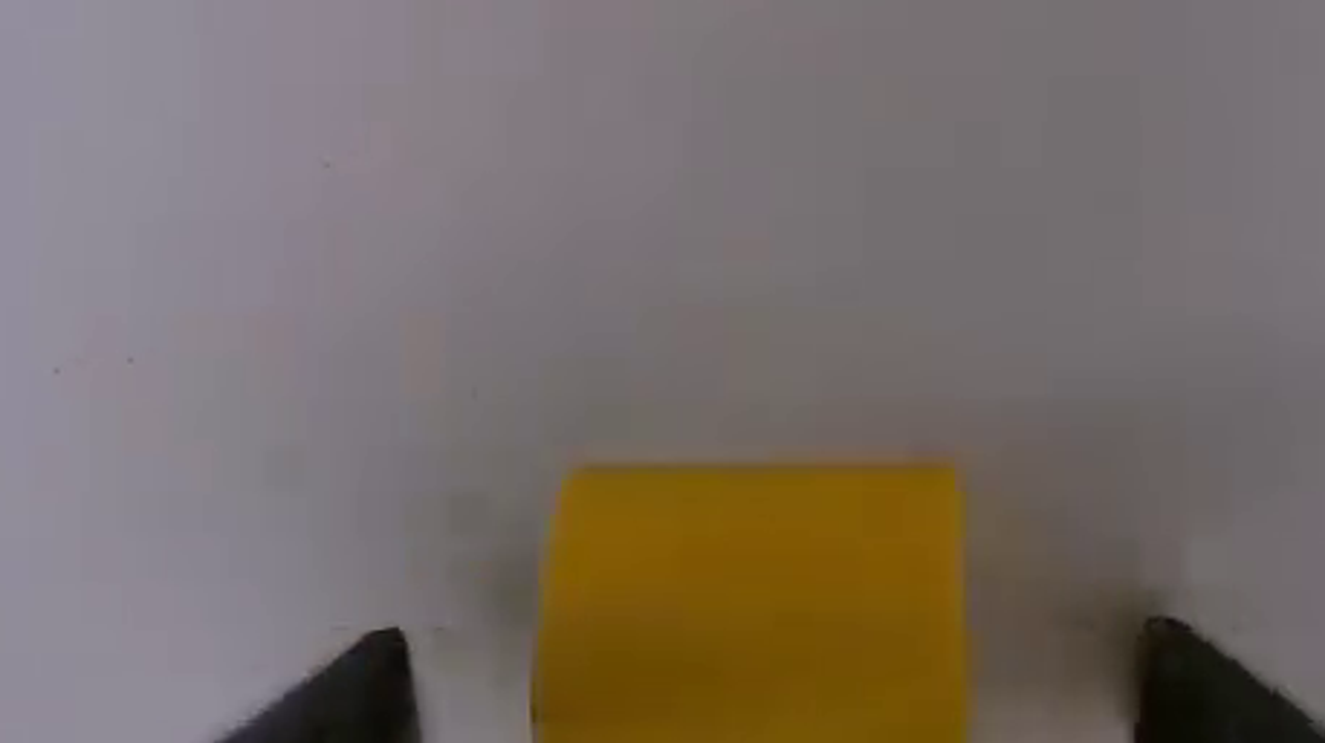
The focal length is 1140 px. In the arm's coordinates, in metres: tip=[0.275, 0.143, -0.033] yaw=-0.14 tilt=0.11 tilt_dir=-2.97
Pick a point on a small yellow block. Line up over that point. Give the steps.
Small yellow block: pixel (747, 640)
Spot straight below the gripper: (781, 689)
Offset right in the picture ≈ -0.001 m
Offset up in the picture ≈ 0.016 m
Picture right, in the arm's axes = (cos(yaw), sin(yaw)) = (cos(-0.14), sin(-0.14)) = (0.990, -0.140)
Picture up, in the arm's axes = (-sin(yaw), cos(yaw)) = (0.140, 0.990)
Move = offset right · picture right + offset up · picture up = -0.001 · (0.990, -0.140) + 0.016 · (0.140, 0.990) = (0.001, 0.016) m
New position = tip + move = (0.275, 0.143) + (0.001, 0.016) = (0.276, 0.159) m
Length of the move = √(0.001² + 0.016²) = 0.016 m
Lined up before the move (within 0.02 m)? 0.016 < 0.02, so yes
